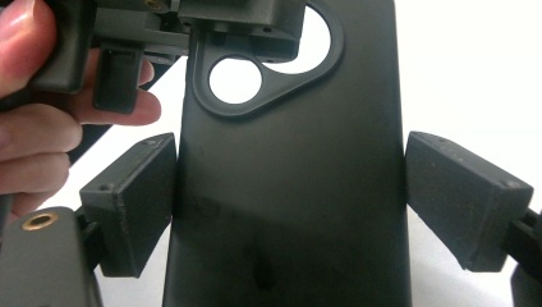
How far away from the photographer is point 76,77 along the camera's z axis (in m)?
0.093

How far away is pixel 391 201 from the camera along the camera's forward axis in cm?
8.3

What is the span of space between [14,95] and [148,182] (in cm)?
7.3

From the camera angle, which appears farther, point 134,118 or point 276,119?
point 134,118

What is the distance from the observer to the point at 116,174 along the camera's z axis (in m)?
0.065

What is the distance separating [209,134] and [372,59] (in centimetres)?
6.1

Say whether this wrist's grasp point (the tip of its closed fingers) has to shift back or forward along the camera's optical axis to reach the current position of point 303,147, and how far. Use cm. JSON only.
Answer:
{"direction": "back", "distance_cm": 2.6}

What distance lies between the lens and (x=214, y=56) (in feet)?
0.314

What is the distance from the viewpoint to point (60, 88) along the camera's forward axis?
3.63 inches

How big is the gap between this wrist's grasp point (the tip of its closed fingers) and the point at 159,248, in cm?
14.9

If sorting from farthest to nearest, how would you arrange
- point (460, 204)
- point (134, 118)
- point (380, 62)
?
point (134, 118) > point (380, 62) > point (460, 204)

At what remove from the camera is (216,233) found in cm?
8.1

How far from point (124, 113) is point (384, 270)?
122mm

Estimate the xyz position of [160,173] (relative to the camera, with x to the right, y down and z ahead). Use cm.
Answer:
(-3.0, 0.5, 7.6)

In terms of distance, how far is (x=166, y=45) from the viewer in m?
0.124

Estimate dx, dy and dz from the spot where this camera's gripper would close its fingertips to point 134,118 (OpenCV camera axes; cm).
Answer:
(-7.4, -2.3, 2.0)

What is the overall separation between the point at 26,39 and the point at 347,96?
10.3 cm

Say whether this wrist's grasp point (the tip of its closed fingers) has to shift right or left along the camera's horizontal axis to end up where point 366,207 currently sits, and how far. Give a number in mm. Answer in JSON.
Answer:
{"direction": "right", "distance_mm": 19}

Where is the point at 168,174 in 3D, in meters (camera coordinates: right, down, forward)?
(-0.030, 0.006, 0.080)

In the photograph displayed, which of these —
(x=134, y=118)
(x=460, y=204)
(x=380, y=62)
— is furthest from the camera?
(x=134, y=118)

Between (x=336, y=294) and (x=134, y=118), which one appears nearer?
(x=336, y=294)

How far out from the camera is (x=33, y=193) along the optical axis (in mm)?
113

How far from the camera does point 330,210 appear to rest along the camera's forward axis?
82 mm

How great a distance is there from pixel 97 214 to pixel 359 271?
0.068 metres

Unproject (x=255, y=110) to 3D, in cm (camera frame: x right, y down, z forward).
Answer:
(-0.5, -1.3, 8.8)

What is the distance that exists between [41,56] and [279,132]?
7.9 centimetres
